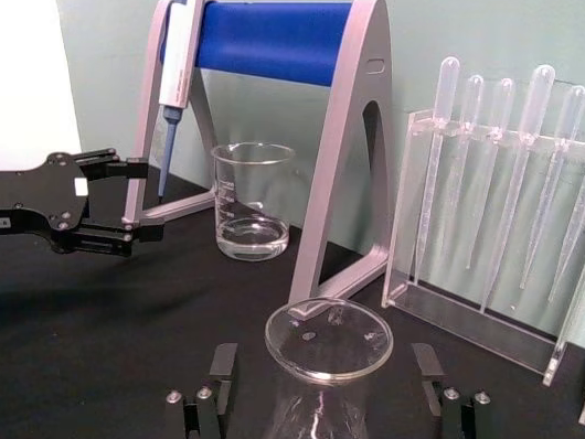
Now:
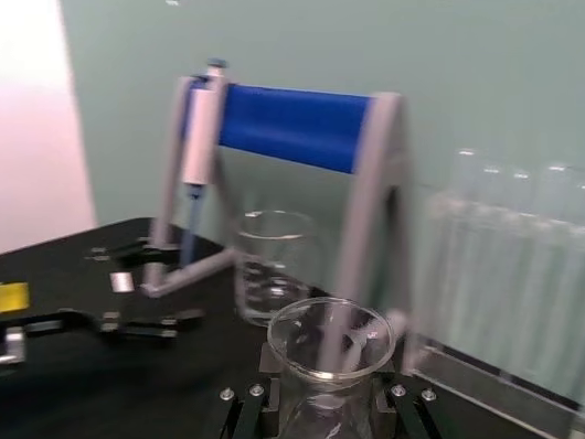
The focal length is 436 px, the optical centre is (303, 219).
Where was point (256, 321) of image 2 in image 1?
[235, 255]
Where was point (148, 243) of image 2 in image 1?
[115, 155]
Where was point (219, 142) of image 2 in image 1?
[196, 62]
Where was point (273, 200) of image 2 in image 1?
[258, 137]
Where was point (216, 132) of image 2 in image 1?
[193, 51]
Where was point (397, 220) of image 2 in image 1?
[379, 143]
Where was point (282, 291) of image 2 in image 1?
[261, 227]
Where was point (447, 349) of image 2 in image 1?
[427, 284]
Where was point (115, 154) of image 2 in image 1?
[102, 97]
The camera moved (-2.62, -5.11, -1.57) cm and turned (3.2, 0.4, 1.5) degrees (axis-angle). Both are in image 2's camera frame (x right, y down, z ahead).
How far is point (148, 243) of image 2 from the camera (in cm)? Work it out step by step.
In image 1: (115, 155)
Lens distortion: small
With the camera's turn undone = (115, 155) rotated by (-3.2, -0.4, -1.5) degrees = (111, 184)
Parallax in y = 184 - 243 = -59 px
Pixels from centre = 184 - 219 = -35 px
Depth = (focal length * move down - pixels from centre * move ahead) / parallax = (436 * (-5.11) - (-35) * (-1.57)) / (-59) = (-2227.96 - 54.95) / (-59) = -2282.91 / (-59) = 38.7 cm
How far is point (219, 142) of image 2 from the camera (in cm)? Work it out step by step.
In image 1: (196, 62)
Lens distortion: small
With the camera's turn undone = (196, 62) rotated by (-3.2, -0.4, -1.5) degrees = (191, 92)
Parallax in y = 92 - 142 = -50 px
Pixels from centre = 92 - 219 = -127 px
Depth = (focal length * move down - pixels from centre * move ahead) / parallax = (436 * (-5.11) - (-127) * (-1.57)) / (-50) = (-2227.96 - 199.39) / (-50) = -2427.35 / (-50) = 48.5 cm
